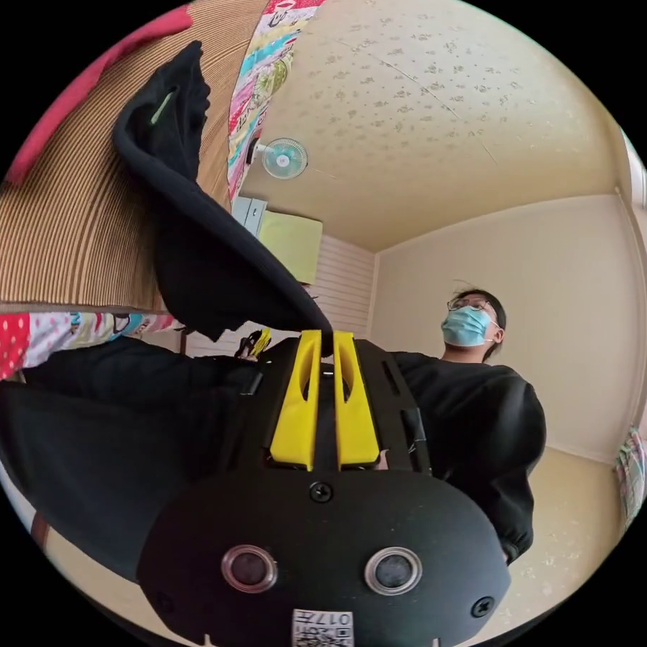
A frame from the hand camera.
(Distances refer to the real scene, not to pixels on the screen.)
As the crow flies, point (348,243) to point (374,260) is 0.53 meters.
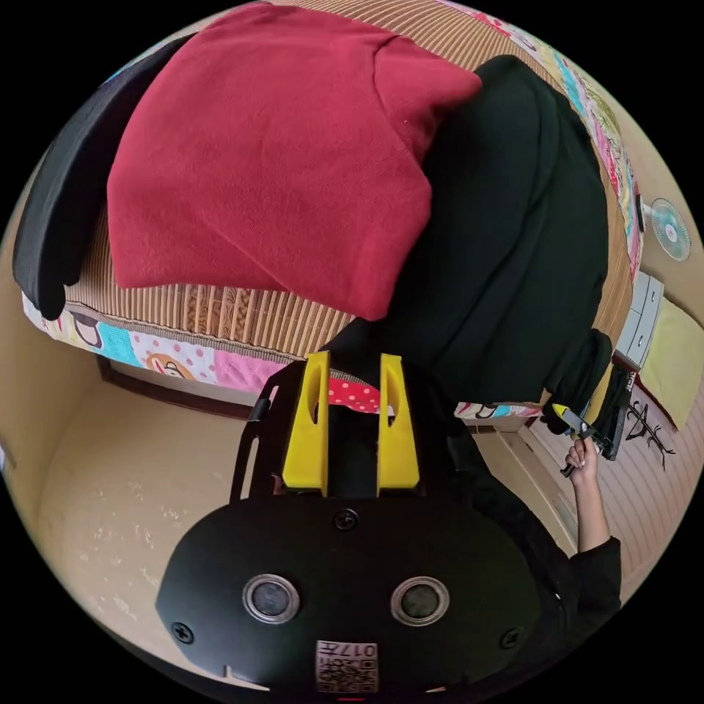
As the crow flies, point (323,258) to point (375,244) is 0.03 meters.
